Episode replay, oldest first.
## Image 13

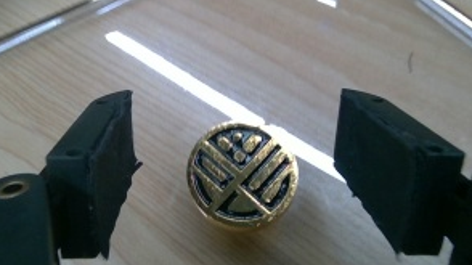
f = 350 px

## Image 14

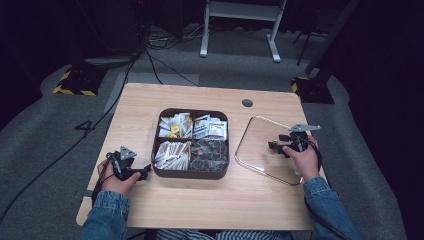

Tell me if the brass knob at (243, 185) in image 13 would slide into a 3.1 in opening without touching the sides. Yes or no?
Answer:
yes
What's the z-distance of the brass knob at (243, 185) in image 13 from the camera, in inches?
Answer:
about 3.9 in
